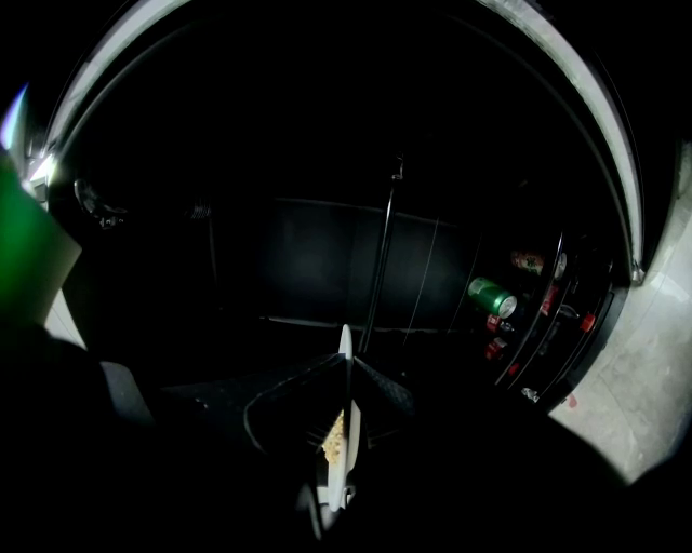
Any idea how far the green can at (493, 296) is from the surface at (443, 229) (m)? Return JSON.

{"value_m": 0.189}

What's the depth of the surface at (372, 217) in this frame (m)? Return JSON.

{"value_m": 0.305}

Taking depth into account, what's the distance between the surface at (348, 240) and the surface at (372, 217) (m)? Return JSON.

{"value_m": 0.064}

